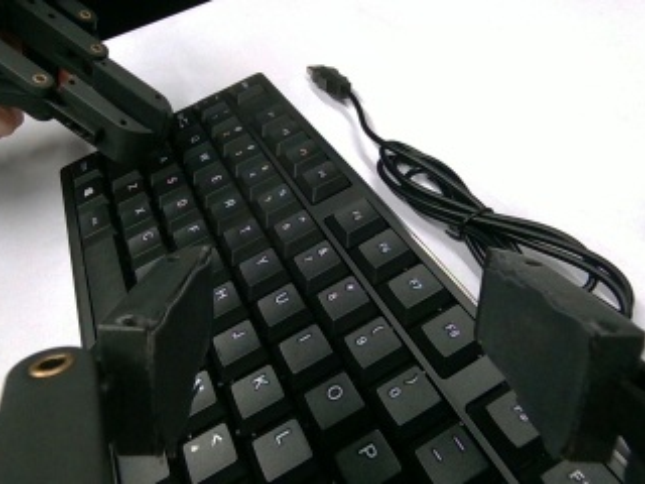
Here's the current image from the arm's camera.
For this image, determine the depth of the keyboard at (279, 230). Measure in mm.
172 mm

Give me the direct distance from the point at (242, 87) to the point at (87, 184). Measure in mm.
99 mm

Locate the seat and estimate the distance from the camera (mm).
no seat in view

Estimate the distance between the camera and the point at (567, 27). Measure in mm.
266 mm

